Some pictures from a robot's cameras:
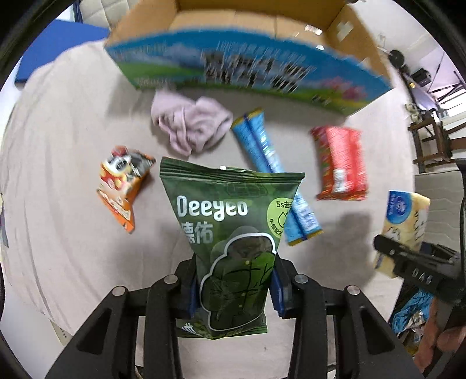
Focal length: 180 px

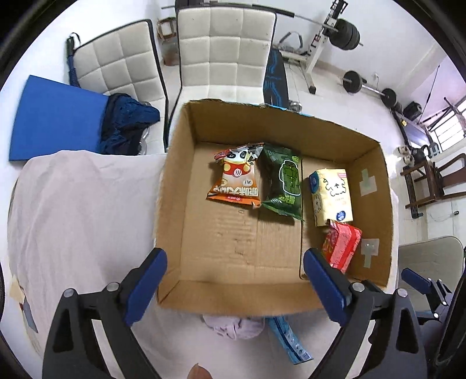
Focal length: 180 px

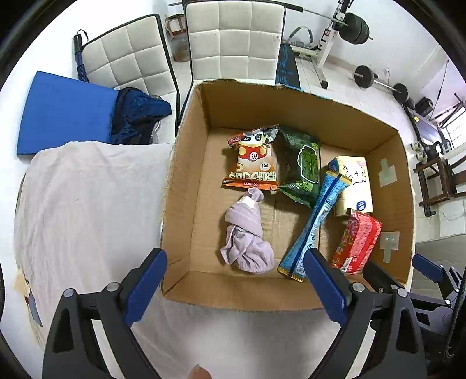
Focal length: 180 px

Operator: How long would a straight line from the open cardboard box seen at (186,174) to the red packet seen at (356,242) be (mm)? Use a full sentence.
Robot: The open cardboard box seen at (186,174) and the red packet seen at (356,242) are 228 mm apart.
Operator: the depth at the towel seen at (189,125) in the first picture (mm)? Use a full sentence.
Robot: Looking through the camera, the towel seen at (189,125) in the first picture is about 162 mm away.
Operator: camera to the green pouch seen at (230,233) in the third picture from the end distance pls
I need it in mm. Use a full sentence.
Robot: The distance between the lens and the green pouch seen at (230,233) in the third picture from the end is 75 mm.
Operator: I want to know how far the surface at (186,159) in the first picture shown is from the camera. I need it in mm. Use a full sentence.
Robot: Seen from the camera, the surface at (186,159) in the first picture shown lies at a depth of 179 mm.
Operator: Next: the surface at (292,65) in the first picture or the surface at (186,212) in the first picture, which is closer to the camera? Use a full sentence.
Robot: The nearer to the camera, of the surface at (292,65) in the first picture and the surface at (186,212) in the first picture, is the surface at (186,212) in the first picture.
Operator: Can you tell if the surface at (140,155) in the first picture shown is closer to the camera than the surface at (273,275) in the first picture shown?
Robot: no
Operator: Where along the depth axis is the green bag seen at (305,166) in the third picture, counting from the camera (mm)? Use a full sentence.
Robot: Relative to the camera, the green bag seen at (305,166) in the third picture sits at a depth of 214 mm.
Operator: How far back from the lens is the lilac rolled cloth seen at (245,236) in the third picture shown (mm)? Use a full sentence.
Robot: The image puts the lilac rolled cloth seen at (245,236) in the third picture shown at a depth of 196 mm.
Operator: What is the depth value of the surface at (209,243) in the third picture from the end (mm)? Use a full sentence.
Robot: The surface at (209,243) in the third picture from the end appears at a camera distance of 75 mm.
